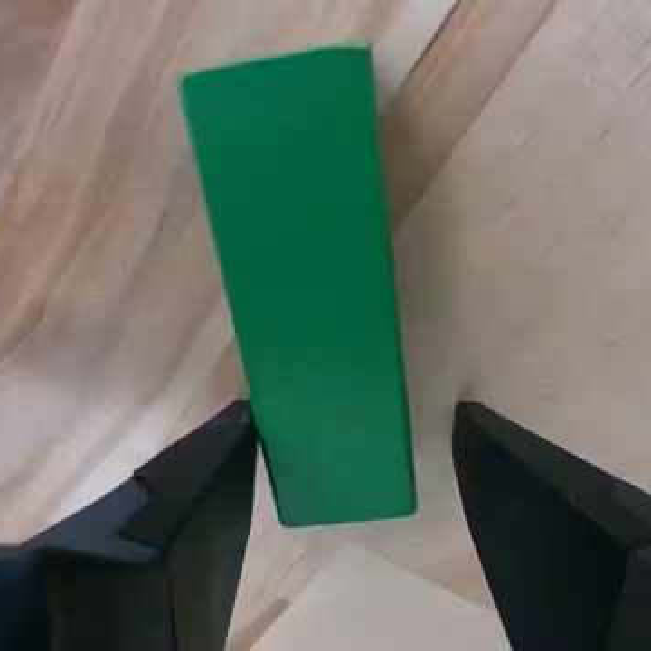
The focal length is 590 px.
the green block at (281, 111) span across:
2.4 cm
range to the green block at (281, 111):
7.4 cm
